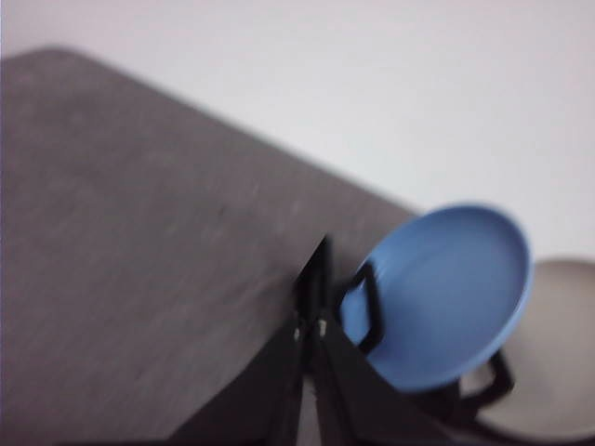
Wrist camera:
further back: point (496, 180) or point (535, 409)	Point (496, 180).
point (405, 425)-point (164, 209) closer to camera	Point (405, 425).
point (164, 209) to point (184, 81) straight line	13 inches.
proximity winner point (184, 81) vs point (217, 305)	Point (217, 305).
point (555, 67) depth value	25 inches.
